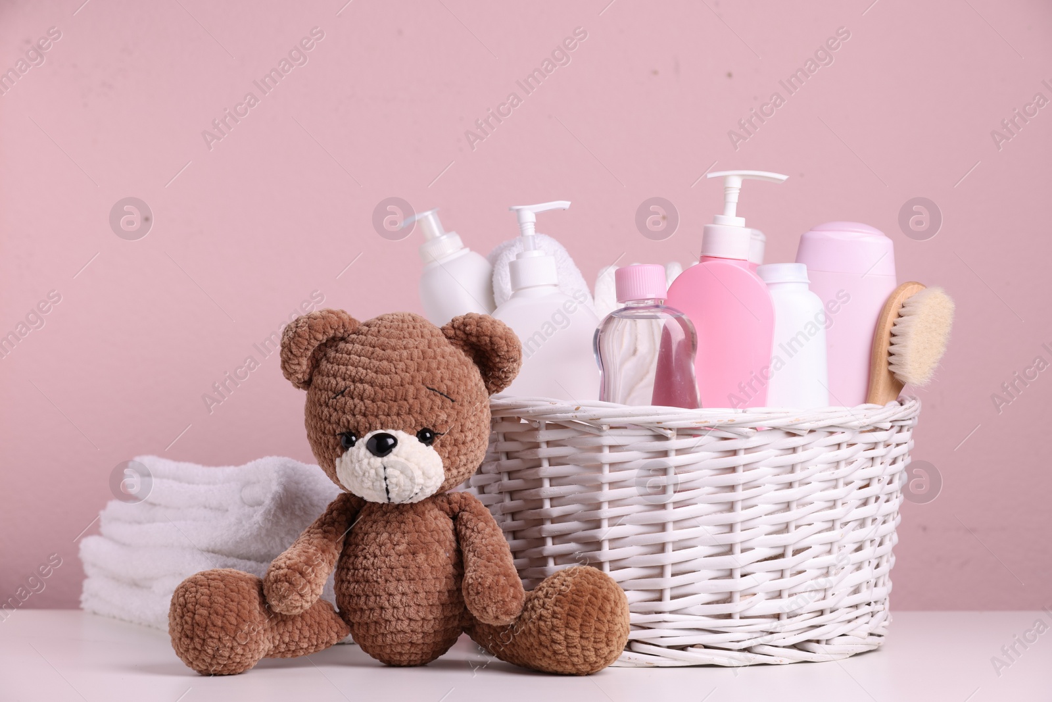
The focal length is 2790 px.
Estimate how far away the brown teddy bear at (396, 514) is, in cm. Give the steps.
Opposite edges: (170, 604), (628, 604)
Physical size across the line of sight ~ 30.8 cm
Size in pixels = 628 - 170 = 458 px
Depth = focal length * physical size / size in pixels = 2790 * 30.8 / 458 = 187.6 cm
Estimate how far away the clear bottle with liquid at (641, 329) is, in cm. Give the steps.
Opposite edges: (646, 264), (646, 405)
Physical size across the line of sight ~ 9.9 cm
Size in pixels = 405 - 264 = 141 px
Depth = focal length * physical size / size in pixels = 2790 * 9.9 / 141 = 195.9 cm
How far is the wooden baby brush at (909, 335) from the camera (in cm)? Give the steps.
Opposite edges: (913, 281), (883, 405)
Physical size across the line of sight ~ 9.1 cm
Size in pixels = sqrt((913 - 883)**2 + (405 - 281)**2) = 128 px
Depth = focal length * physical size / size in pixels = 2790 * 9.1 / 128 = 198.4 cm
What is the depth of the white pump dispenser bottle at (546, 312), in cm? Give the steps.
Opposite edges: (547, 202), (552, 399)
Physical size across the line of sight ~ 14.0 cm
Size in pixels = sqrt((552 - 547)**2 + (399 - 202)**2) = 197 px
Depth = focal length * physical size / size in pixels = 2790 * 14.0 / 197 = 198.3 cm
